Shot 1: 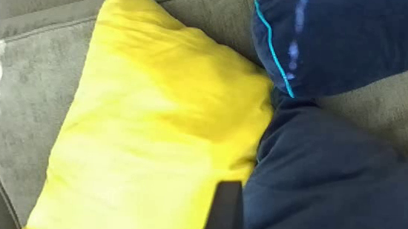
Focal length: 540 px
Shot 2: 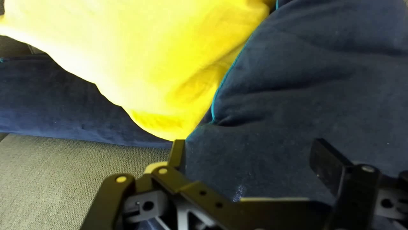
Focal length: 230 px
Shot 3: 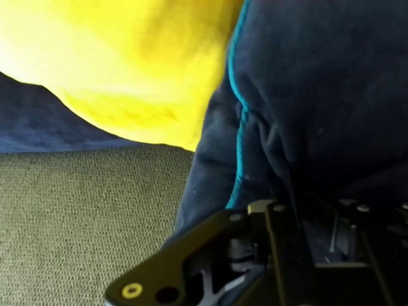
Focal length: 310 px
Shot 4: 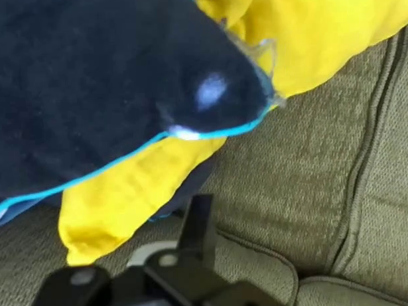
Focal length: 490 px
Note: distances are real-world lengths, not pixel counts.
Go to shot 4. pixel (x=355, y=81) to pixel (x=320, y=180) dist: 0.10 m
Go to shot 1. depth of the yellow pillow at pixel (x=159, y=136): 0.75 m
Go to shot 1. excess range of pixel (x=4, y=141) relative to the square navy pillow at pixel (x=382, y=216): 0.33 m
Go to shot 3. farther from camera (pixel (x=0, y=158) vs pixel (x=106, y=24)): pixel (x=0, y=158)
